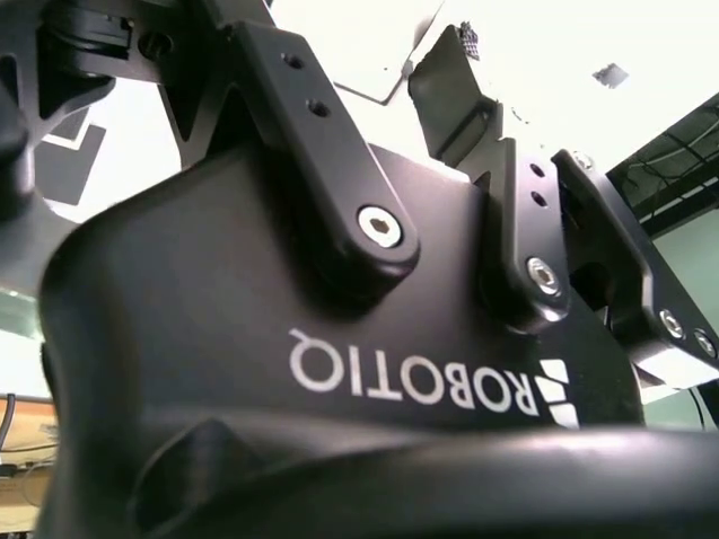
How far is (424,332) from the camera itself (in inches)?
3.03

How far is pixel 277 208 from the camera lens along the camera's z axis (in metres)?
0.08

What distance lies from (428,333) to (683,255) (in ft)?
4.47

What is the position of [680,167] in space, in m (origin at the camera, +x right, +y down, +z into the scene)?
(0.950, -0.303, 1.313)

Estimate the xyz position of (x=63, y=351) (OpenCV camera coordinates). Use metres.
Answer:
(-0.038, 0.011, 0.057)

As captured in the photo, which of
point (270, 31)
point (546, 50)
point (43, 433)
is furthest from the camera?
point (43, 433)

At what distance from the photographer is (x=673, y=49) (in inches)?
5.66

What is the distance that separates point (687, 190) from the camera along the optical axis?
1.26 m

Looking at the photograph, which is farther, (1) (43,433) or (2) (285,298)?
(1) (43,433)

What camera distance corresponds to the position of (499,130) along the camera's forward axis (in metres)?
0.13

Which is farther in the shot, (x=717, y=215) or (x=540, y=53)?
(x=717, y=215)

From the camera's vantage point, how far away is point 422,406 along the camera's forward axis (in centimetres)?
6.9

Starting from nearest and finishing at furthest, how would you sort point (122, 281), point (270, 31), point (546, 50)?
point (122, 281), point (270, 31), point (546, 50)

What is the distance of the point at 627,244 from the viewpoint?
0.12 meters

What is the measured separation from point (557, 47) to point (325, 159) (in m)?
0.11

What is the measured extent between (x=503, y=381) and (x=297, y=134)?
2.25 inches

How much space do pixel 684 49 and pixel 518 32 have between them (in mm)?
55

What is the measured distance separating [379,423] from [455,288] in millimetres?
33

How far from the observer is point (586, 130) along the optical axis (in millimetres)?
170

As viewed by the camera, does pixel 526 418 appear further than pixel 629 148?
No

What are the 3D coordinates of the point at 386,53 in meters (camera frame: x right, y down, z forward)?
(0.009, -0.070, 0.144)

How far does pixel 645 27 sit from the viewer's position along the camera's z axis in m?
0.14

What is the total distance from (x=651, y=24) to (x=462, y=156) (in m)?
0.07
